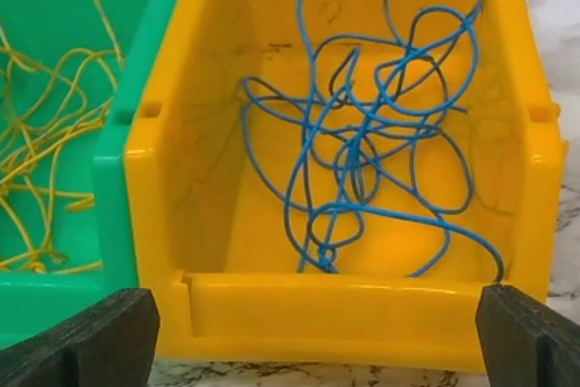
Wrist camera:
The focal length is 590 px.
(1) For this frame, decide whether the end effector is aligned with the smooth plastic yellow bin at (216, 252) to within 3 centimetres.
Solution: No
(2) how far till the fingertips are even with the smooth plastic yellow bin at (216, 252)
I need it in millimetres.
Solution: Approx. 53 millimetres
